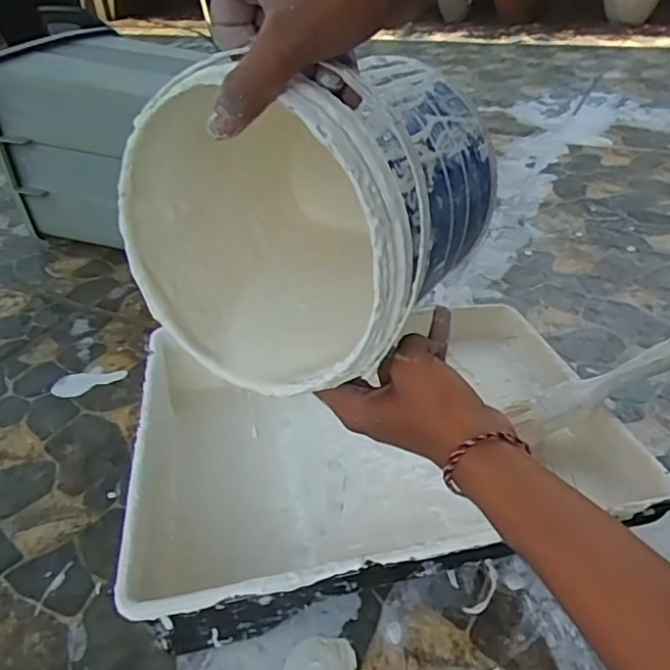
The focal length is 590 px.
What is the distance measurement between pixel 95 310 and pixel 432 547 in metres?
0.53

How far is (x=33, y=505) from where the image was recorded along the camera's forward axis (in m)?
0.48

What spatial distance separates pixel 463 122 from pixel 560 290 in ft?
1.26

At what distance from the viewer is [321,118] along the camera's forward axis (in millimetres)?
269

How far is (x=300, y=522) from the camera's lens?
0.43 m

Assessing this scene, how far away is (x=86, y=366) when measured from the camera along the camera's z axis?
63.1 cm

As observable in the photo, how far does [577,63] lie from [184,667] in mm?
1746

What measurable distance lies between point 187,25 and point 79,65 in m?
1.83

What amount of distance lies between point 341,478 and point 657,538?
0.23 metres

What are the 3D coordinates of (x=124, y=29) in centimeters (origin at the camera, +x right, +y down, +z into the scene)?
(-79.2, -114.8, 222.4)

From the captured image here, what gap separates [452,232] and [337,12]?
0.16m

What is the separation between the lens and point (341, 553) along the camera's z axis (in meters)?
0.40

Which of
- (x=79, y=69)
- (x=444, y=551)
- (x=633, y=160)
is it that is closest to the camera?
(x=444, y=551)

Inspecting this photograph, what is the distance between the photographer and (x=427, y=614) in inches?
15.61

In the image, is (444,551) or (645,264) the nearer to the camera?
(444,551)

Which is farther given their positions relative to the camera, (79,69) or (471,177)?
(79,69)

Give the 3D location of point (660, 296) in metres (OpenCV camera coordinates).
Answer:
(0.377, -0.044, 0.687)

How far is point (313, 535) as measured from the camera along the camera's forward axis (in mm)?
416

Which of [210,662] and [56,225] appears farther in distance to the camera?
[56,225]

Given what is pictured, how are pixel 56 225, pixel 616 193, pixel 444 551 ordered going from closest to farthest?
1. pixel 444 551
2. pixel 56 225
3. pixel 616 193

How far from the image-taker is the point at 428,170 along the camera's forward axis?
1.087 ft

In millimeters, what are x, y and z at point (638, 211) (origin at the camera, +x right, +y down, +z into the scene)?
(446, -181, 870)

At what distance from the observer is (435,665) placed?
0.37m
